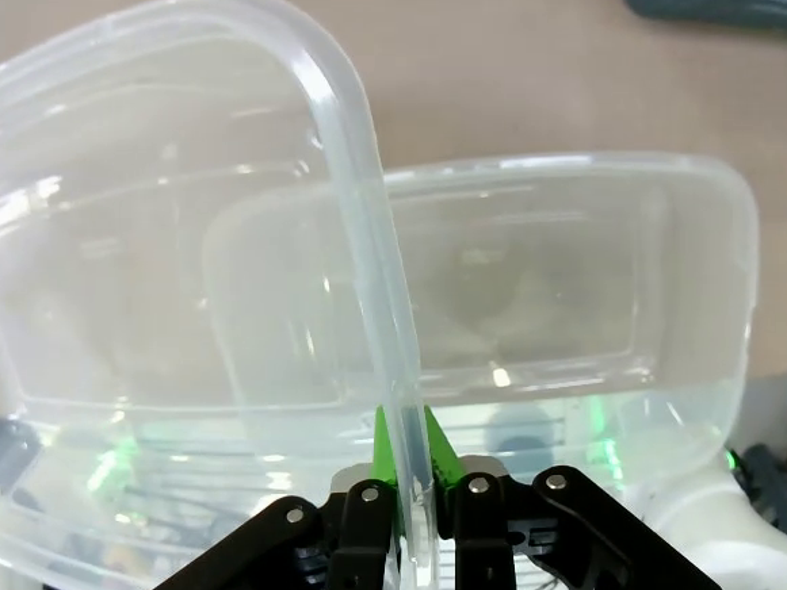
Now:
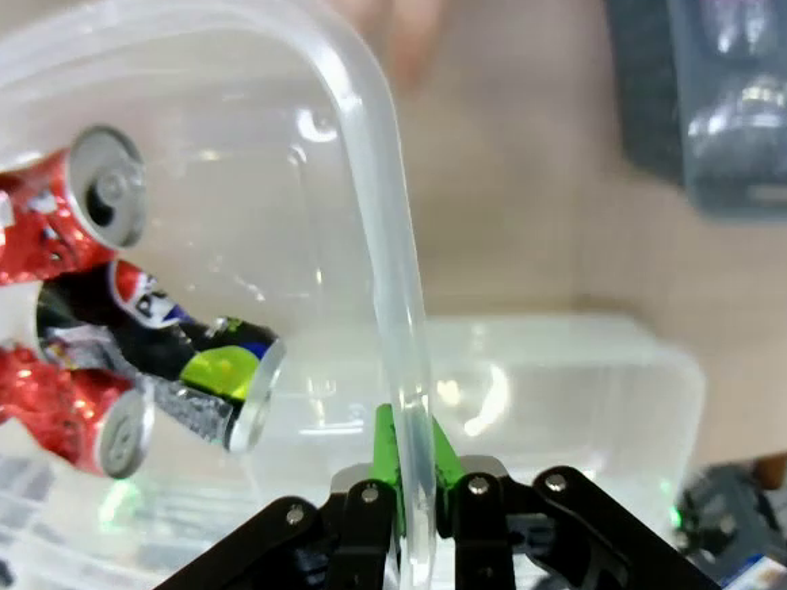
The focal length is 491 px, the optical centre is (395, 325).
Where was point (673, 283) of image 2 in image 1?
[701, 145]
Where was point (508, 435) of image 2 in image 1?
[539, 335]
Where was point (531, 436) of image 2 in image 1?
[566, 336]
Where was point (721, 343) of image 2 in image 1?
[762, 219]
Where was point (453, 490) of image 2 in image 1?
on the gripper
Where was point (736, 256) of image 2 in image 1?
[761, 119]
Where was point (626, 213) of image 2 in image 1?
[639, 67]
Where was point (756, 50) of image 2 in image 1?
out of view
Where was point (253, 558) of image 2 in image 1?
on the gripper
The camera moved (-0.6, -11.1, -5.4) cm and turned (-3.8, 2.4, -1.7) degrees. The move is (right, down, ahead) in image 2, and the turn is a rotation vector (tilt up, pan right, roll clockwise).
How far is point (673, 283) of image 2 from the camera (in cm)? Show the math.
Match in image 1: (701, 145)
Lens distortion: too large to triangulate
Depth ≈ 34.8 cm
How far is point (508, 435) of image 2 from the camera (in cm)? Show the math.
Match in image 1: (539, 335)
Lens distortion: small
With the camera's turn undone = (539, 335) rotated by (3.8, -2.4, 1.7) degrees = (517, 306)
Parallax in y = 306 - 435 = -129 px
Pixels from centre = 306 - 325 = -19 px
Depth = (focal length * move down - pixels from centre * move ahead) / parallax = (491 * (-11.1) - (-19) * (-5.4)) / (-129) = (-5450.1 - 102.6) / (-129) = -5552.7 / (-129) = 43.0 cm
